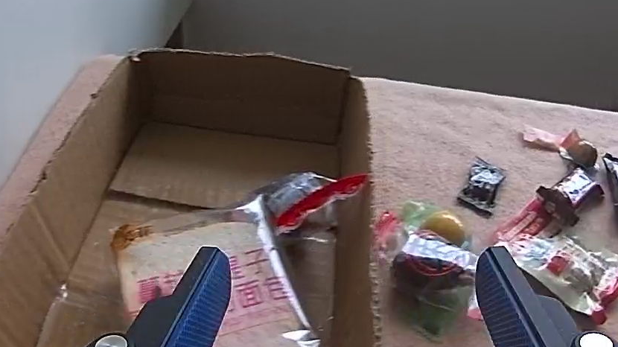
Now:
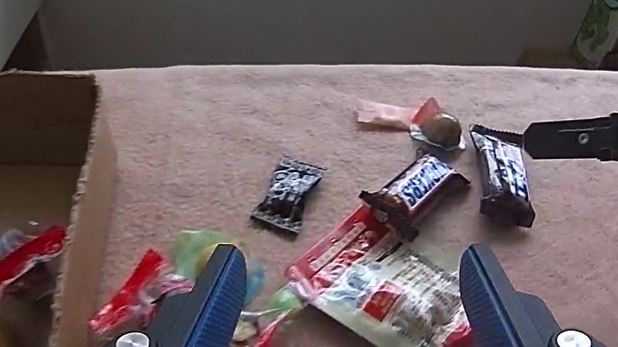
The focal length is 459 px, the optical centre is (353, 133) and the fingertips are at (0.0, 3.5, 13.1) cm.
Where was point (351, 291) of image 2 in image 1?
[536, 254]
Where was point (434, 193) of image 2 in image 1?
[585, 195]
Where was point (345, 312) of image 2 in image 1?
[534, 267]
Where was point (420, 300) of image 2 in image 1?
[582, 265]
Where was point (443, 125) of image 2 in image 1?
[586, 150]
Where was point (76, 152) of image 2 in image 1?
[312, 131]
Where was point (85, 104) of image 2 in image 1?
[338, 91]
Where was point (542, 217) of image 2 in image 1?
out of view
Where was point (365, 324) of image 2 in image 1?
[548, 277]
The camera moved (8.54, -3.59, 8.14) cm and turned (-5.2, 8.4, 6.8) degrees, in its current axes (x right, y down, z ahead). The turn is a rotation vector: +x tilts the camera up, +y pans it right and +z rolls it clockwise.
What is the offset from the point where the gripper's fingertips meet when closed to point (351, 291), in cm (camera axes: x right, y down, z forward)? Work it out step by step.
Match in image 1: (536, 254)
Lens distortion: too large to triangulate
Estimated depth ≈ 21.5 cm
Right of the camera ≈ -0.1 cm
Down from the camera ≈ 7.7 cm
Offset = (right, down, depth) - fingertips = (-0.1, 7.7, 21.5) - (0.0, 3.5, 13.1) = (-0.1, 4.2, 8.4) cm
Is that point where the fingertips would close? no
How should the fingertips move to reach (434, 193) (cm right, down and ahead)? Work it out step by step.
Match in image 1: (585, 195)
Lens distortion: too large to triangulate
Estimated depth ≈ 26.2 cm
Right of the camera = (x - centre x) × depth / focal length = (434 - 353) × 26.2 / 459 = 4.6 cm
Down from the camera = (y - centre y) × depth / focal length = (193 - 133) × 26.2 / 459 = 3.4 cm
Offset = (right, down, depth) - fingertips = (4.6, 3.4, 26.2) - (0.0, 3.5, 13.1) = (4.6, -0.1, 13.1) cm
Is that point where the fingertips would close? no
